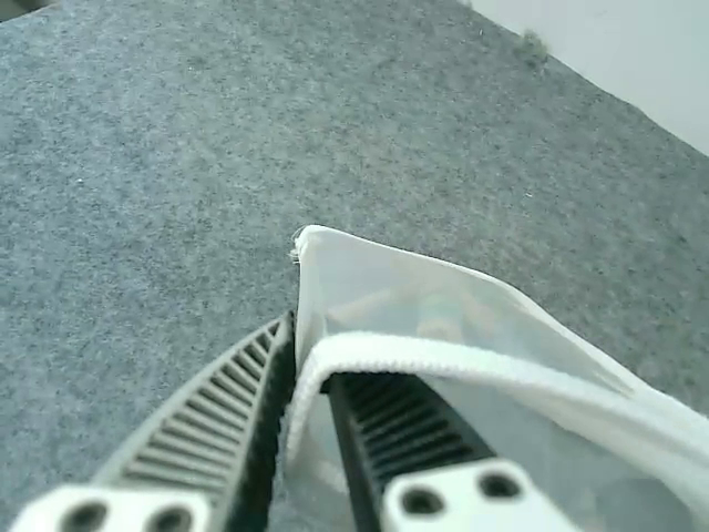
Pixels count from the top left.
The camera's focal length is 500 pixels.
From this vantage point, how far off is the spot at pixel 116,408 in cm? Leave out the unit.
24.1
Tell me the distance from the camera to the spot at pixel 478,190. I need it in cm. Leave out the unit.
35.9
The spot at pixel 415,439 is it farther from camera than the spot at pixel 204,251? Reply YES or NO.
NO
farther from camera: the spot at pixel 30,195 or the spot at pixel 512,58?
spot at pixel 512,58
